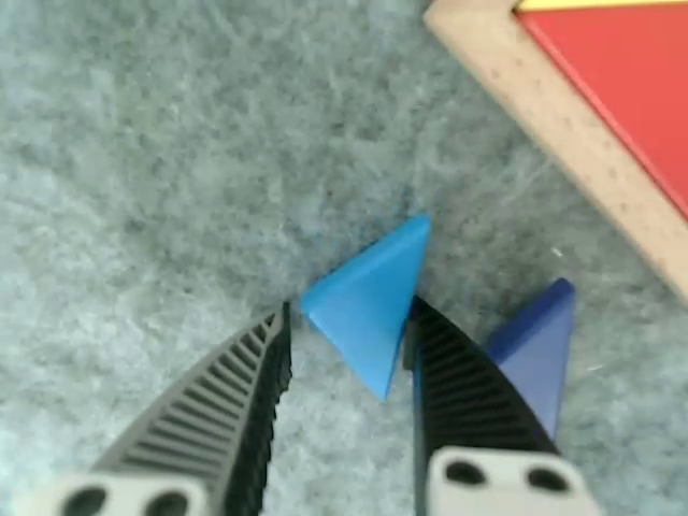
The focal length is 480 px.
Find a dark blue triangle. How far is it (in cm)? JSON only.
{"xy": [529, 348], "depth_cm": 11.3}
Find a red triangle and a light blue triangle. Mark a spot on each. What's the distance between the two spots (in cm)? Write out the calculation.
Red triangle: at (625, 54), depth: about 8.6 cm
Light blue triangle: at (359, 305), depth: about 10.9 cm
Offset across the image: about 6.5 cm
Depth offset = 10.9 - 8.6 = 2.3 cm
Straight-line distance = sqrt(offset across the image^2 + depth offset^2) = sqrt(6.5^2 + 2.3^2) = 6.9 cm
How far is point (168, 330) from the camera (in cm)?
11.9
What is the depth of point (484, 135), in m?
0.101
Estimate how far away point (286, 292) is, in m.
0.116
